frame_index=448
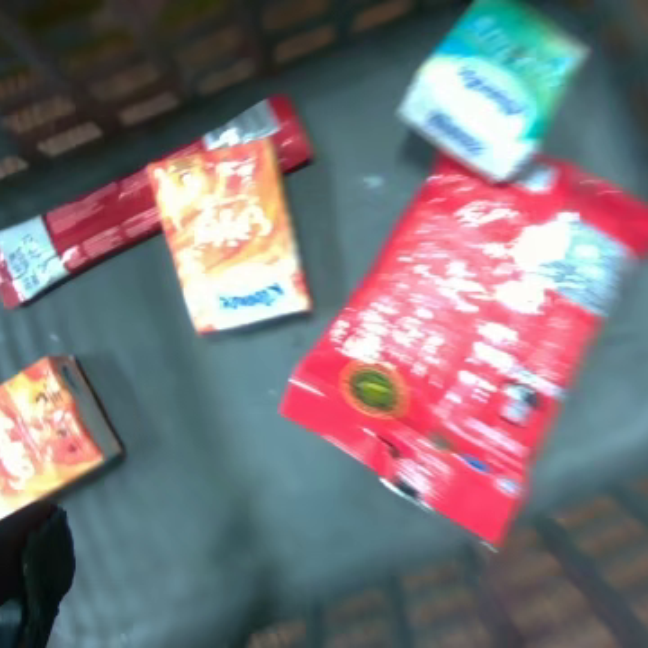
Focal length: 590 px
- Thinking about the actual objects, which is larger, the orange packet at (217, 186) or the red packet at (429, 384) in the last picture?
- the red packet
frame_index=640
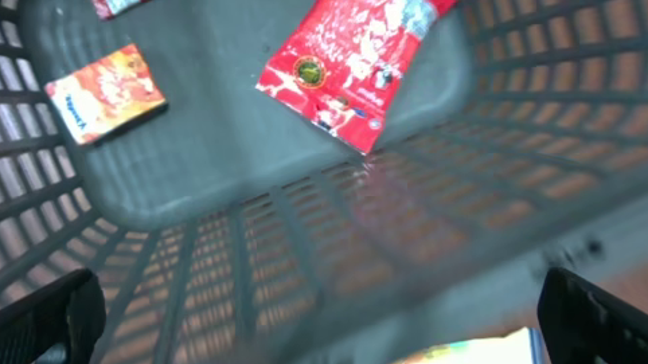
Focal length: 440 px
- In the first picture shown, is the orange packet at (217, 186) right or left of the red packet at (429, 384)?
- left
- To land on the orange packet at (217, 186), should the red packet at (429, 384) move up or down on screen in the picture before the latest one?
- up
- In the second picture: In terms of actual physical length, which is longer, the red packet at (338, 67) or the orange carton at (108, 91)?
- the red packet
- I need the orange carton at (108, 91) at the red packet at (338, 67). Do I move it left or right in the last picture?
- right
